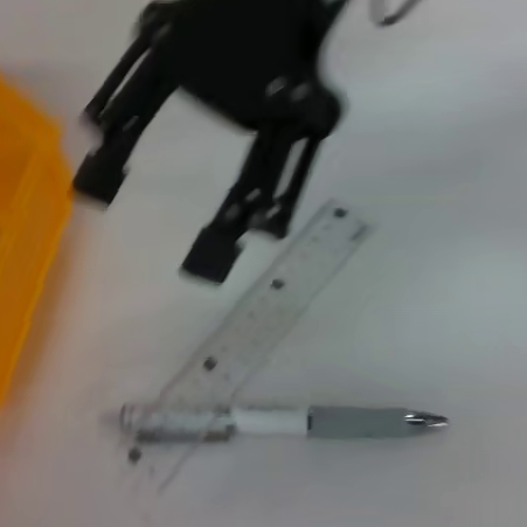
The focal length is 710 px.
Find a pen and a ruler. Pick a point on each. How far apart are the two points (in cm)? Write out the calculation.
Pen: at (153, 423), depth ≈ 31.6 cm
Ruler: at (238, 347), depth ≈ 32.9 cm
Difference across the image ≈ 5.0 cm
Depth difference = 32.9 - 31.6 = 1.3 cm
Distance = sqrt(difference across the image^2 + depth difference^2) = sqrt(5.0^2 + 1.3^2) = 5.2 cm
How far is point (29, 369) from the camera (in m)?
0.352
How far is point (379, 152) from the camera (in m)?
0.372
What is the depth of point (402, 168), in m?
0.364
